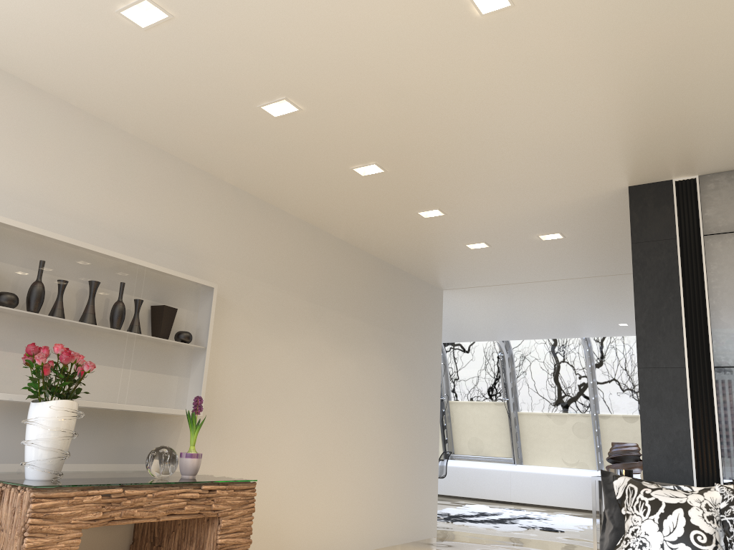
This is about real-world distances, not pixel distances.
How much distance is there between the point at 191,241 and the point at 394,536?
12.5ft

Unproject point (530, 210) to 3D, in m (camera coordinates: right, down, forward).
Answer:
(1.33, -0.52, 5.17)

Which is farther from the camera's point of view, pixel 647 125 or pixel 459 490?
pixel 459 490

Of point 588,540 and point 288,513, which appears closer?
point 288,513

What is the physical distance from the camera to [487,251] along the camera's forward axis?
6289mm

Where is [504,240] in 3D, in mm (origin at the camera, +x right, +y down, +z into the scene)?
(1286, -319, 5956)

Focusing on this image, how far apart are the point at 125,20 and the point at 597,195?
3.44 m

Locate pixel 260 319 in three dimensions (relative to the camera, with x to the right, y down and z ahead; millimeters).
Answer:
(-857, 355, 5116)

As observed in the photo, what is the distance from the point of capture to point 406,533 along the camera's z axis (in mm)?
6716

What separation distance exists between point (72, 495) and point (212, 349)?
1873mm

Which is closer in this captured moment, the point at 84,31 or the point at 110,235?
the point at 84,31

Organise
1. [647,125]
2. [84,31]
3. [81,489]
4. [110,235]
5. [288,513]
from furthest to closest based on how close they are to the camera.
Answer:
[288,513], [110,235], [647,125], [84,31], [81,489]

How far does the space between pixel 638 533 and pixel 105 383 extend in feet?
9.95

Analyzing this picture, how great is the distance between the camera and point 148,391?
3.95 meters

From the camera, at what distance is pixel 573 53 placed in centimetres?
310

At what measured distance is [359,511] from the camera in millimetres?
6029

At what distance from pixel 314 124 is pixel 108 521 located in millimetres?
2472

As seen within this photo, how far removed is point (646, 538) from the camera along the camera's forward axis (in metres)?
3.23

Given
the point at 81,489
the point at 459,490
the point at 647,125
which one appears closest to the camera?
the point at 81,489

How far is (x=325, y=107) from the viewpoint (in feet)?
12.2

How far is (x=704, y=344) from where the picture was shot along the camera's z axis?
13.4 ft

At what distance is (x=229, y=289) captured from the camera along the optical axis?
485 centimetres

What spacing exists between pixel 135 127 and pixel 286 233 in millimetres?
1692
